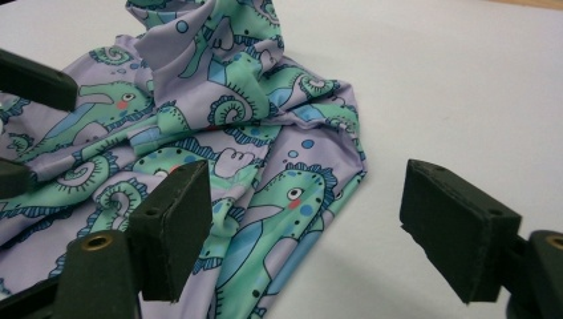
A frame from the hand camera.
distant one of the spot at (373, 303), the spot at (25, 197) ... spot at (25, 197)
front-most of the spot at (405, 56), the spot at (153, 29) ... spot at (153, 29)
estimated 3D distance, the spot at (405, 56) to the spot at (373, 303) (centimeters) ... 21.2
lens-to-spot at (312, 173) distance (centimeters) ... 16.6
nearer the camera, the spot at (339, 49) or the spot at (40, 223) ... spot at (40, 223)
